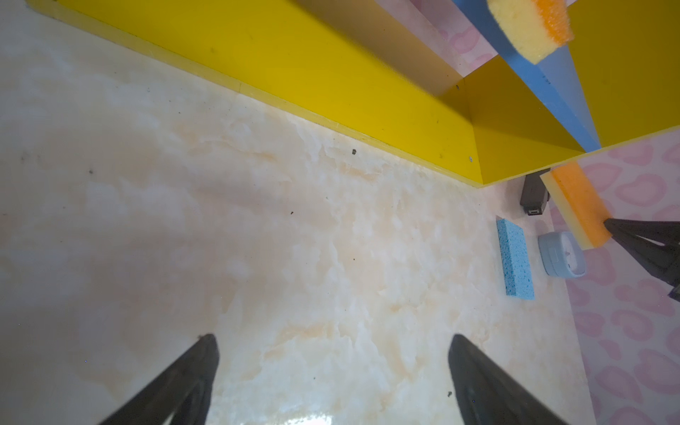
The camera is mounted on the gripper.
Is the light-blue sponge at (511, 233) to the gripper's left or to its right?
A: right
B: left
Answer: A
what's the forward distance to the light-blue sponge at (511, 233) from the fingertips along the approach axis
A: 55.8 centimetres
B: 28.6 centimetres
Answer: B
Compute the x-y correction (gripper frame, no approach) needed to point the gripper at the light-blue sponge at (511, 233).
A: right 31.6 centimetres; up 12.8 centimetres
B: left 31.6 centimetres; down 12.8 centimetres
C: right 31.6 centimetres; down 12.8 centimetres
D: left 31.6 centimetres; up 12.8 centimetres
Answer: C
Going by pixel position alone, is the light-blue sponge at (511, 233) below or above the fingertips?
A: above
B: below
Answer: A
